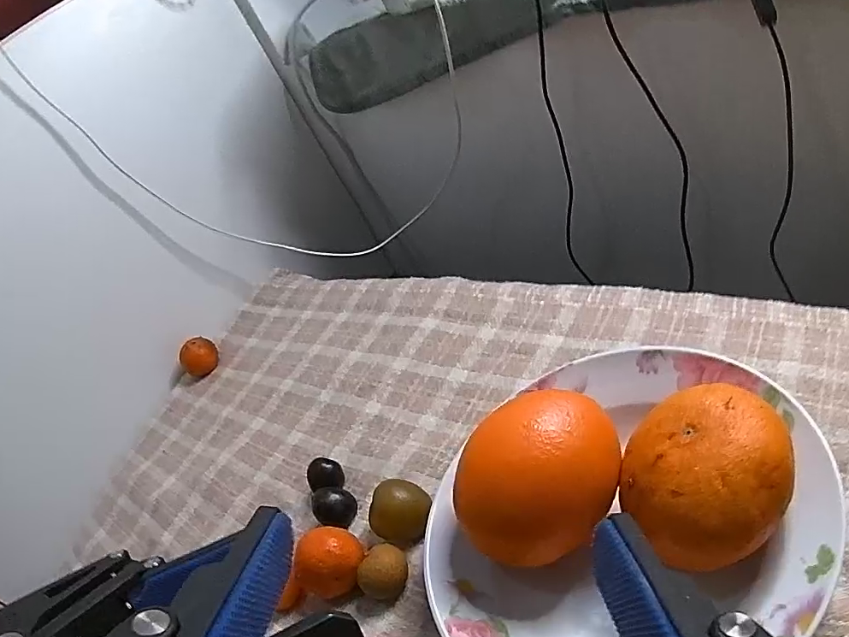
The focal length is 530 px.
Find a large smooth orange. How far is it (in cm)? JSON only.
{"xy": [537, 474], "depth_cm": 18.7}
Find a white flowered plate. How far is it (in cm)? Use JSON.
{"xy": [532, 635], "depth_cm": 19.6}
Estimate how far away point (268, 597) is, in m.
0.09
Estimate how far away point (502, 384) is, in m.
0.32
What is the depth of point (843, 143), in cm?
26.1
